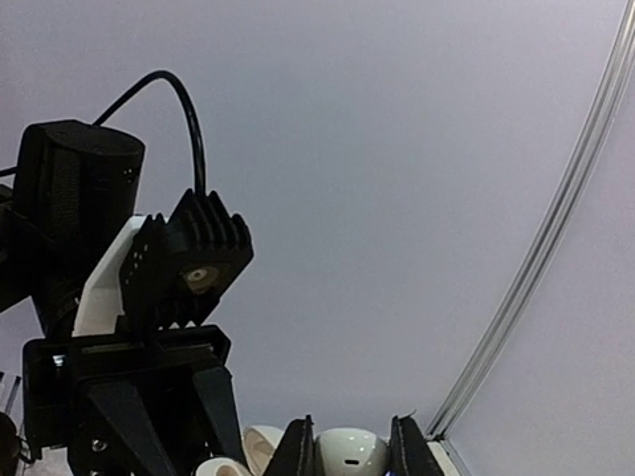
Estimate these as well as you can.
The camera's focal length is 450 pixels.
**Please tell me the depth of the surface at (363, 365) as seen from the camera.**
72.6 cm.

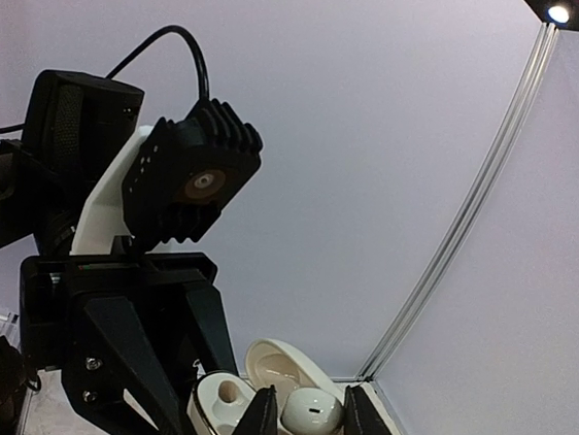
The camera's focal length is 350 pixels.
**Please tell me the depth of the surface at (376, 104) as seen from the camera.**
54.2 cm.

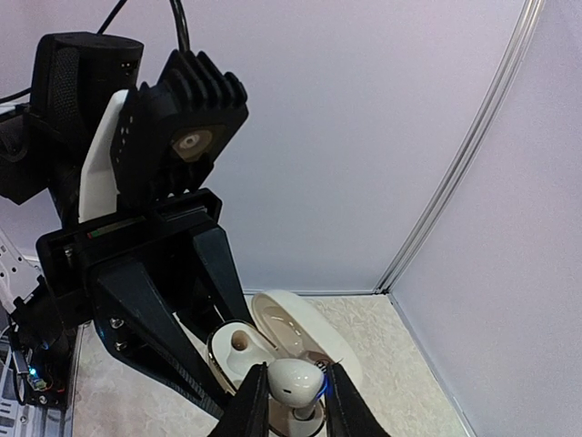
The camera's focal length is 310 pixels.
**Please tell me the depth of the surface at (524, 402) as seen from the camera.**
40.6 cm.

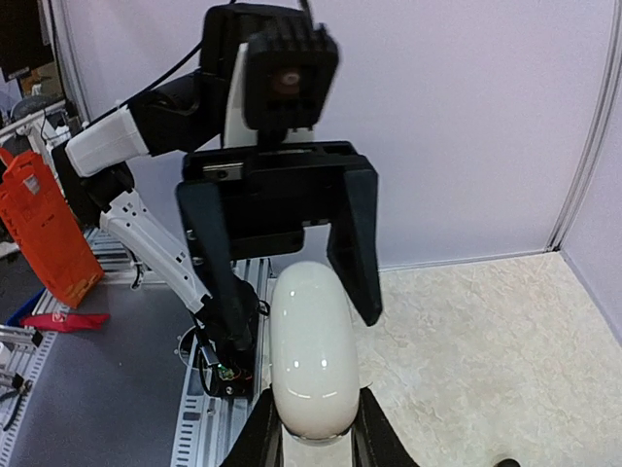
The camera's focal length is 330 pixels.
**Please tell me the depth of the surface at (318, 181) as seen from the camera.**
17.6 cm.

